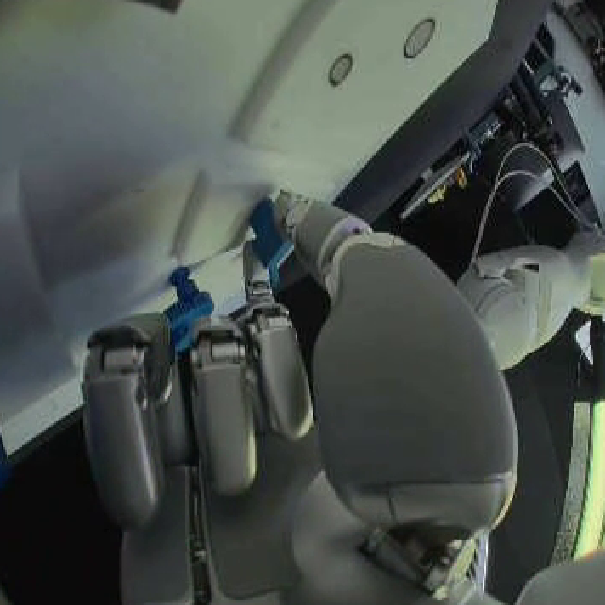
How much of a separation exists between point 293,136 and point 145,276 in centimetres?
9.9

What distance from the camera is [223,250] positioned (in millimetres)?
146

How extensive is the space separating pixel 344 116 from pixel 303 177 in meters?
0.043

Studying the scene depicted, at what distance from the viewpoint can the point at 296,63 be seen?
0.064m

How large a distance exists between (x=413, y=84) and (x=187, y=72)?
0.472 ft

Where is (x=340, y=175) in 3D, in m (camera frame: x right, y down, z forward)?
(0.032, -0.086, 0.180)

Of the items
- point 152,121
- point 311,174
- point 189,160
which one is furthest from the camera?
point 311,174

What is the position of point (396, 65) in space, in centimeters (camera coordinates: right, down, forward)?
(4.9, -10.2, 9.0)

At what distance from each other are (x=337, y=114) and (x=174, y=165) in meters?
0.083

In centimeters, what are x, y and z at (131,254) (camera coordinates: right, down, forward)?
(-8.1, -1.8, 9.0)

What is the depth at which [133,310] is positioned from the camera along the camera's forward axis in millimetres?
127

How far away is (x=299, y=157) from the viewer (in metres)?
0.119

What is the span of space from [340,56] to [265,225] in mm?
79

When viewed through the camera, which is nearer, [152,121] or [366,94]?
[152,121]

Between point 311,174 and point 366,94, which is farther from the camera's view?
point 311,174

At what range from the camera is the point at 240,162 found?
9.5 centimetres

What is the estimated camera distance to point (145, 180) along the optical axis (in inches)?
2.68

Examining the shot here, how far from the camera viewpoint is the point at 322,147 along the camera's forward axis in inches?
4.86

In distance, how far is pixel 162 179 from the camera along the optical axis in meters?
0.074

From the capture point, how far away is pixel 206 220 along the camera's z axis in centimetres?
10.8

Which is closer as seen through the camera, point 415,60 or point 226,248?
point 415,60

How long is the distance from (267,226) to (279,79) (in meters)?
0.067

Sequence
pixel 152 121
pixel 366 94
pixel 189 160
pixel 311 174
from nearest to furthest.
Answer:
pixel 152 121 < pixel 189 160 < pixel 366 94 < pixel 311 174
